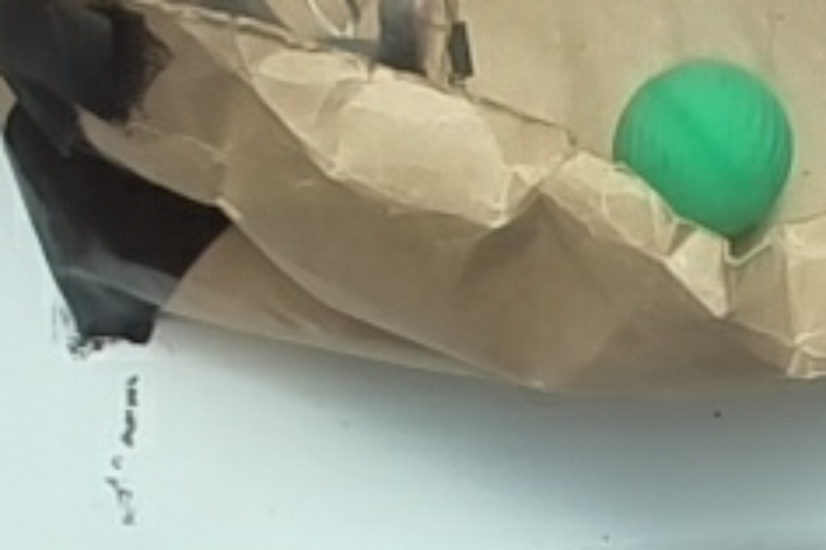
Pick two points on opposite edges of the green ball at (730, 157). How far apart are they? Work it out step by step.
Physical size ~ 4.1 cm
Edges: (649, 82), (775, 199)
Size in pixels = sqrt((775 - 649)**2 + (199 - 82)**2) = 172 px
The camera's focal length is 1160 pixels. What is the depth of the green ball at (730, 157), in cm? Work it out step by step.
Depth = focal length * physical size / size in pixels = 1160 * 4.1 / 172 = 27.7 cm
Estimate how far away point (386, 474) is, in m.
0.279
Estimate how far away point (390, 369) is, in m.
0.280
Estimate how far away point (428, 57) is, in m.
0.286
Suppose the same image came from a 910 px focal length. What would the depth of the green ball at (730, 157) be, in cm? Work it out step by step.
Depth = focal length * physical size / size in pixels = 910 * 4.1 / 172 = 21.7 cm
